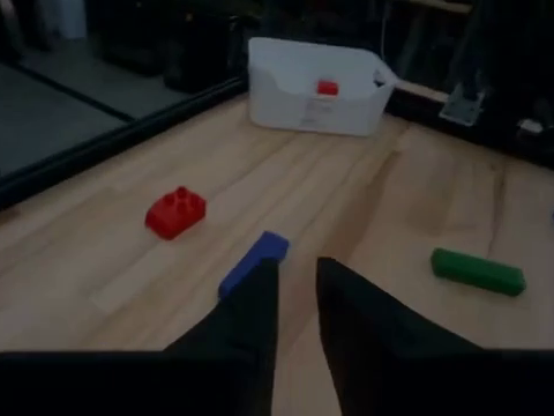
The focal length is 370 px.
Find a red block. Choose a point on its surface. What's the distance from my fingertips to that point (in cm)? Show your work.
Where the fingertips would meet: pixel (299, 276), depth ≈ 11.0 cm
Red block: pixel (176, 212), depth ≈ 33.1 cm
Forward = object depth - fingertip depth = 33.1 - 11.0 = 22.1 cm
Right of the fingertips ≈ -8.8 cm
Down from the fingertips ≈ -1.8 cm
Total distance = √(forward² + right² + down²) = √(22.1² + (-8.8)² + (-1.8)²) = 23.9 cm
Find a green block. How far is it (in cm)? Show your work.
Pixel: (461, 267)
Edges: (474, 286), (481, 259)
Size in the image = √((481 - 474)² + (286 - 259)²) = 28 px
Real size ≈ 2.5 cm
Distance from the camera = focal length × real size / size in the image = 370 × 2.5 / 28 = 33.0 cm
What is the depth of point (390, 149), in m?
0.509
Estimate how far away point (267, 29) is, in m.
3.165
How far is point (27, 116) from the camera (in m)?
2.057
